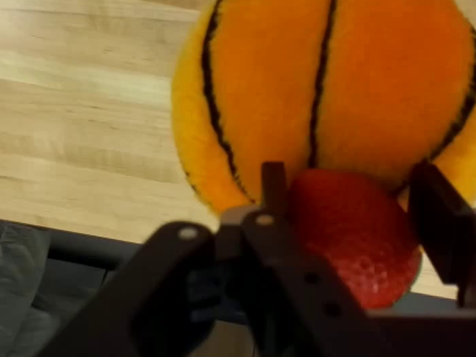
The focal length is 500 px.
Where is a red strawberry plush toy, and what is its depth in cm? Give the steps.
Location: (346, 229)
Edge pixels: (302, 172), (411, 284)
Apparent span = √((411 − 302)² + (284 − 172)²) = 156 px
Actual span ≈ 4.6 cm
Distance = focal length × actual span ÷ apparent span = 500 × 4.6 ÷ 156 = 14.7 cm
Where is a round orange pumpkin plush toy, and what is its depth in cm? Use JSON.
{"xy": [322, 68], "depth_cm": 16.6}
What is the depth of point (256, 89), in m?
0.17
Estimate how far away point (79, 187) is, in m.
0.41
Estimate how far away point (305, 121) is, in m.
0.17
